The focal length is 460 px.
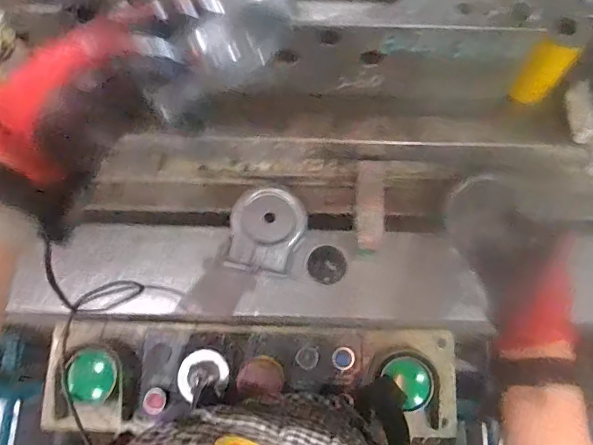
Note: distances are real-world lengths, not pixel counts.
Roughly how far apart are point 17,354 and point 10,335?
0.05 m

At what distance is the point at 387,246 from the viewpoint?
2.040 ft

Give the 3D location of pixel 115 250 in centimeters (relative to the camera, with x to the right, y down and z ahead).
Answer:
(-24.1, 3.8, 63.2)

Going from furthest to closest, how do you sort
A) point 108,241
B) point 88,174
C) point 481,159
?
point 108,241 → point 481,159 → point 88,174

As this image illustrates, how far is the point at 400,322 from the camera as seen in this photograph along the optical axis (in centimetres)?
62.9

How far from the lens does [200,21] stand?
12.38 inches

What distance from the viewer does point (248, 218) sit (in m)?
0.62

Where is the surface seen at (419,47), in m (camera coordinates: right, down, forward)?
(0.116, -0.164, 0.425)

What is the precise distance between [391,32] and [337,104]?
11.4 cm

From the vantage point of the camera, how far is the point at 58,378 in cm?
62.6

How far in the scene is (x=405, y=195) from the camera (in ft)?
1.99

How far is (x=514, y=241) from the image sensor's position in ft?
1.89

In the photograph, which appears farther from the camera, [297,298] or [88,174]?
[297,298]

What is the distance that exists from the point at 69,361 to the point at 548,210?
2.119 ft

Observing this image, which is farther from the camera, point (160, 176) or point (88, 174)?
point (160, 176)

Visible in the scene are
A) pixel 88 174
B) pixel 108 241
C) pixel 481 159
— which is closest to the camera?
pixel 88 174

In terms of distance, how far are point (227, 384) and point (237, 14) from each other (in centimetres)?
48.0

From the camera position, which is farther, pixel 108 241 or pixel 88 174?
pixel 108 241

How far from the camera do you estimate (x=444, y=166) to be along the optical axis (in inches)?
23.21

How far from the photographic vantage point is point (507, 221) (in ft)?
1.89

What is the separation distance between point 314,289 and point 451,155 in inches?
9.90

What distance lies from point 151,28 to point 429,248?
1.457 ft

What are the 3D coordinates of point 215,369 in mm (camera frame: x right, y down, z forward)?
(-110, 201, 636)
